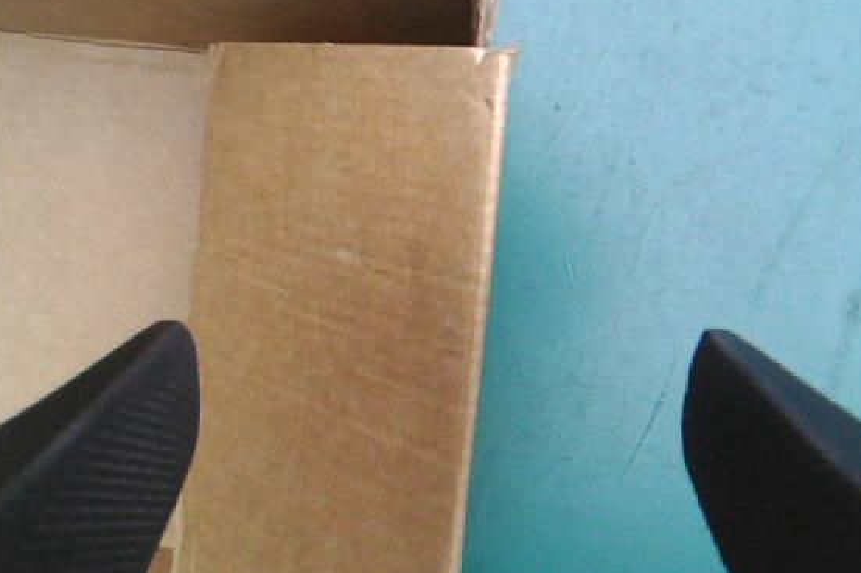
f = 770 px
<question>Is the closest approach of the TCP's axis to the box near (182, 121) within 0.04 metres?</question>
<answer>No.</answer>
